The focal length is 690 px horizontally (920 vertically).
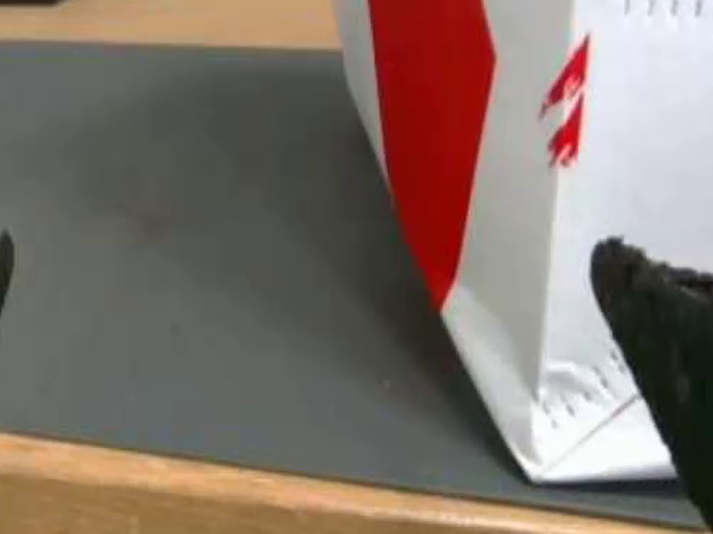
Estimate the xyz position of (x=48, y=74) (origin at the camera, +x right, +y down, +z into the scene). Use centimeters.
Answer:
(-23.3, -11.1, 48.8)

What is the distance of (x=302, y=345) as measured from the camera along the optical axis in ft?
0.834

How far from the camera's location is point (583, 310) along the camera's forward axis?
0.197m

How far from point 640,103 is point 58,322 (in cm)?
20.3

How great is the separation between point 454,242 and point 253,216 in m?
0.137

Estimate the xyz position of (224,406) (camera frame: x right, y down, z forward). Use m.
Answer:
(-0.045, 0.035, 0.227)

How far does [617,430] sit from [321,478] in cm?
8.5

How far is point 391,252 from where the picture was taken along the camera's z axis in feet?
1.022

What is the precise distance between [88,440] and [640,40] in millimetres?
177

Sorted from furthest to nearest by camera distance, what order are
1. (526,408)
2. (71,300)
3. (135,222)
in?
(135,222), (71,300), (526,408)

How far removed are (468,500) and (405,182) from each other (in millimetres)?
80

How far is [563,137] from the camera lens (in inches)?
7.10

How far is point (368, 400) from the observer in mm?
235

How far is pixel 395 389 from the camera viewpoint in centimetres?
24.1

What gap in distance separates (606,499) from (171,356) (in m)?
0.144

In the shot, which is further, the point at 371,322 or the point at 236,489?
the point at 371,322

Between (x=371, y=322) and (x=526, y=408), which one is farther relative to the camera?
(x=371, y=322)

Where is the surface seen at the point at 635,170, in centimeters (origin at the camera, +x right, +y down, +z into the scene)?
(7.0, -1.9, 18.7)

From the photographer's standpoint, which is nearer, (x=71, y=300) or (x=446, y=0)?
(x=446, y=0)

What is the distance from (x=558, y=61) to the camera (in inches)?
6.91

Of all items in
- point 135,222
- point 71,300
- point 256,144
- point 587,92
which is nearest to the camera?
point 587,92

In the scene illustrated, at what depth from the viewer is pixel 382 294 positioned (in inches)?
11.21

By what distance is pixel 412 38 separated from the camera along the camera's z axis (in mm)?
212
